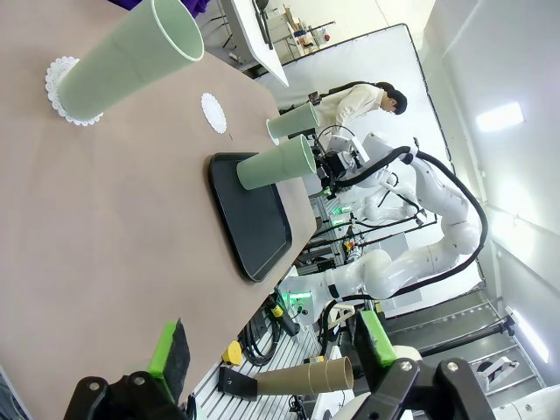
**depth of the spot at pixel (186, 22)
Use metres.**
The z-distance from the camera to the spot at pixel (186, 22) is 0.28 m.

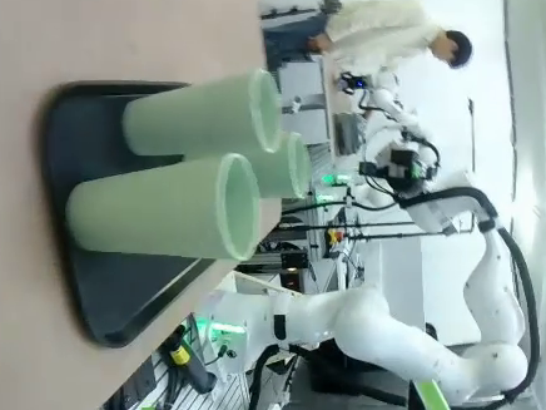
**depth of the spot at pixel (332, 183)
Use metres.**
The z-distance from the camera to the spot at pixel (332, 183) is 2.18 m.

